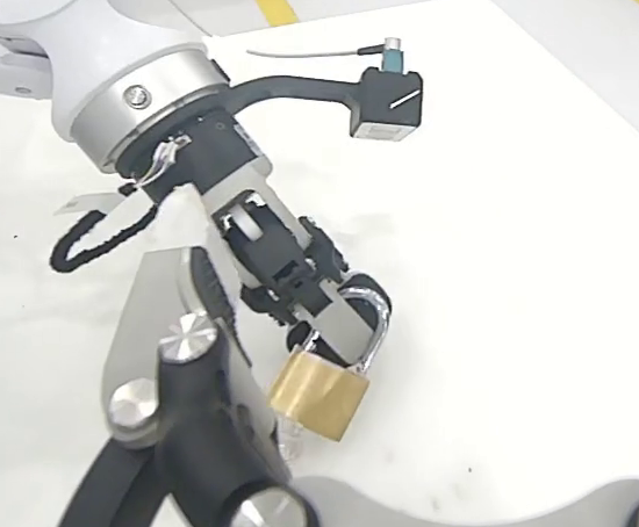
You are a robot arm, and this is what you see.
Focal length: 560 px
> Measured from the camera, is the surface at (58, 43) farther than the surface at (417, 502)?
no
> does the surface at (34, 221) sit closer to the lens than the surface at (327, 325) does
no
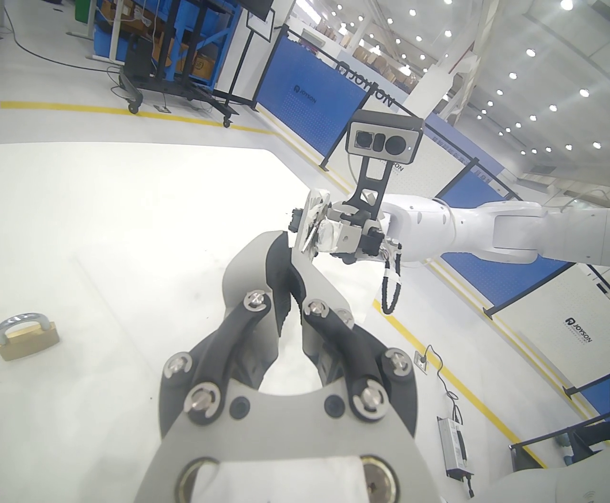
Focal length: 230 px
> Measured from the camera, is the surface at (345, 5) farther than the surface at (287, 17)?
yes
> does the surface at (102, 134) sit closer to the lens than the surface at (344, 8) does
yes
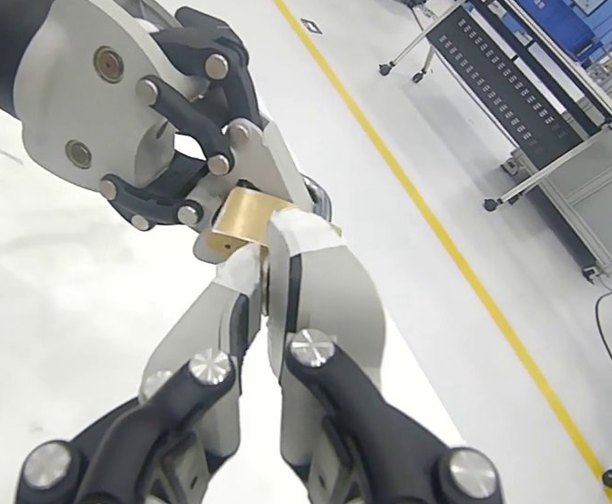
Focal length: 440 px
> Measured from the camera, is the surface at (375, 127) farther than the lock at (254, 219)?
yes
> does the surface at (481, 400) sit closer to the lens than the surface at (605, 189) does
yes
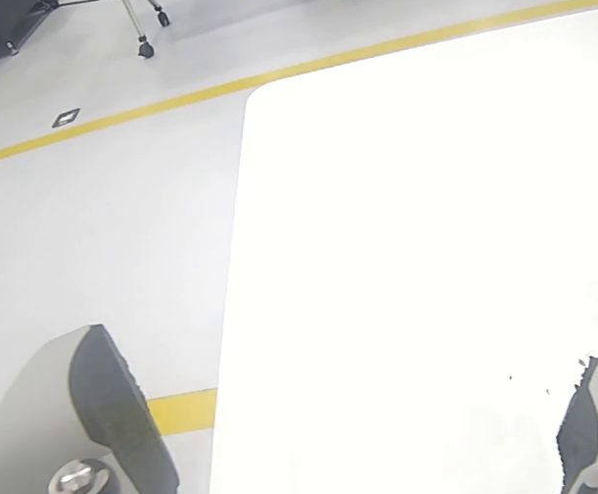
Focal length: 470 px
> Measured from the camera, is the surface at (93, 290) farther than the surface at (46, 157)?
no
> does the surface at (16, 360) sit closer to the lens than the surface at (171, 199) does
yes
